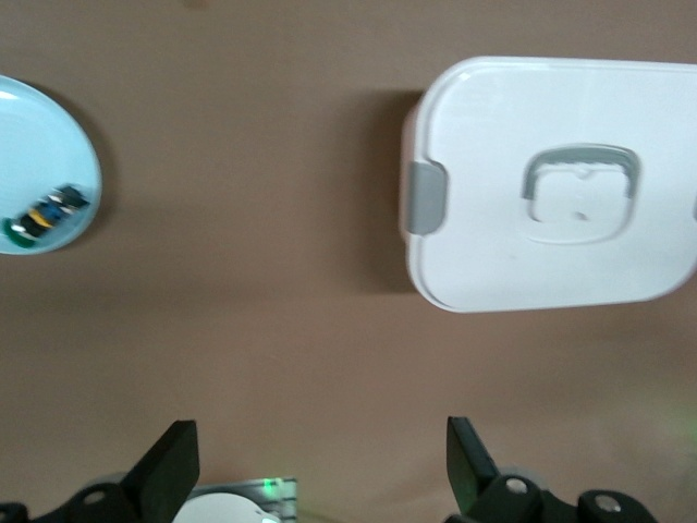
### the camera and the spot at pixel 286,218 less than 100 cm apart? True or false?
True

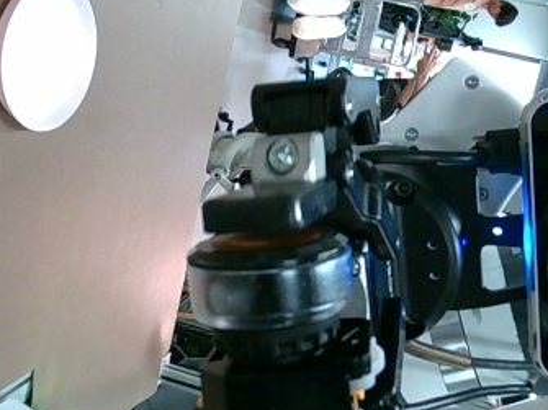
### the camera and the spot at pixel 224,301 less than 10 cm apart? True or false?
False

